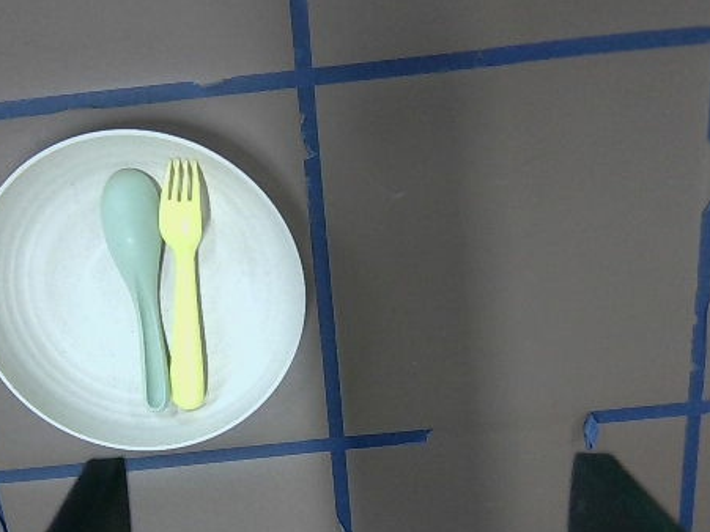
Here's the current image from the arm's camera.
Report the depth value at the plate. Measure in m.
0.463
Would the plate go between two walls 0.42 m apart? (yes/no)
Yes
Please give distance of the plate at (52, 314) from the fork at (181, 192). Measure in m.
0.117
